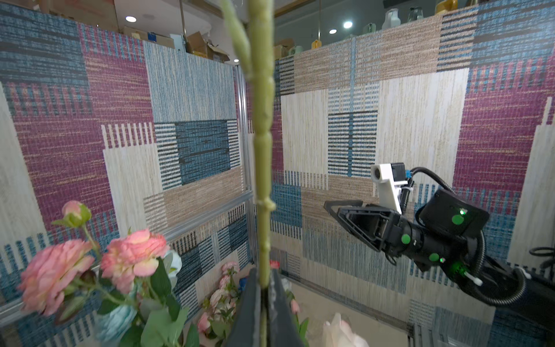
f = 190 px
> Which one's nearer, the point at (297,147) or the point at (108,66)?
the point at (108,66)
> Measure the straight-line distance from the point at (478,328) to the point at (278,247).
about 0.724 m
> Pick the nearer of the point at (455,207) and the point at (278,247).
the point at (455,207)
> Depth reading at the point at (160,60)?
about 0.607 m
> What depth would a depth sensor at the camera report for the point at (478,328)?
about 0.604 m
> Tell me how far into the scene the point at (157,174) sits, measured from the camera.
about 0.639 m
